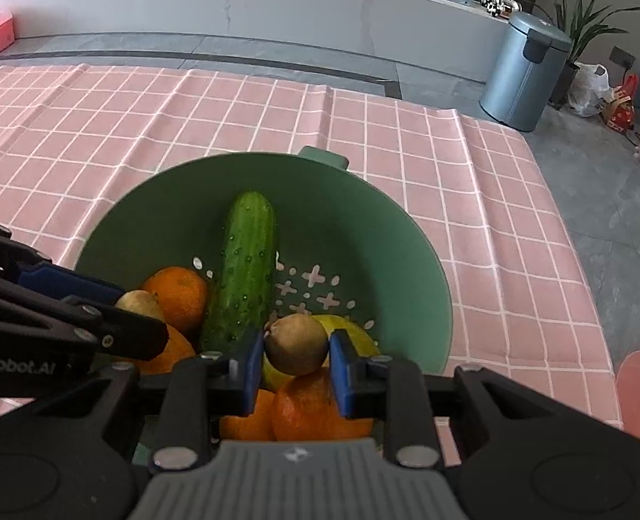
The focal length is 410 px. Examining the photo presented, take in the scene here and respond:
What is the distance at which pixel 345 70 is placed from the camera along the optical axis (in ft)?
4.509

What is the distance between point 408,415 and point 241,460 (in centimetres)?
3.2

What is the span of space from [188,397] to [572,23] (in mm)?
1923

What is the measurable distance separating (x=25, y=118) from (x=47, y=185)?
0.485 ft

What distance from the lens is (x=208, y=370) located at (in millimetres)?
95

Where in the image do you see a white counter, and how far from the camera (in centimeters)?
(195, 1), 132.5 centimeters

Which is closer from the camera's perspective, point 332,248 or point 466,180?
point 332,248

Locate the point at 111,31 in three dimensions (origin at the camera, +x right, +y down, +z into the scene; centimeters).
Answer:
(-88.7, -97.9, 140.9)

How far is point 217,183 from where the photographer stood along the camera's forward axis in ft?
0.820

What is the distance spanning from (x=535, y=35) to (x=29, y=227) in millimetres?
1371

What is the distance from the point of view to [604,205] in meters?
1.123

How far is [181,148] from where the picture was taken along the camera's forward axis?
0.365 meters

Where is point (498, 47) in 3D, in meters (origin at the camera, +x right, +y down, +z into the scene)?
(0.719, -0.828, 1.361)

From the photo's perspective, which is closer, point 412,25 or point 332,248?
point 332,248

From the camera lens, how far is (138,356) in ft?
0.493

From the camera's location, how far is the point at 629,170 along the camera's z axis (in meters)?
1.325

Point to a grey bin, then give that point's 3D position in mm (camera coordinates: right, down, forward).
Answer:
[522, 67], at (678, -622, 1135)

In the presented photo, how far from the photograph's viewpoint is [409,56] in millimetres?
1462

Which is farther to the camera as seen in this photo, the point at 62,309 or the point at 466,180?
the point at 466,180

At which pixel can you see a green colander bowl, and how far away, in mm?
[393, 255], 244 mm

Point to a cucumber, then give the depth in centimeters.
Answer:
[247, 266], 22.7 centimeters
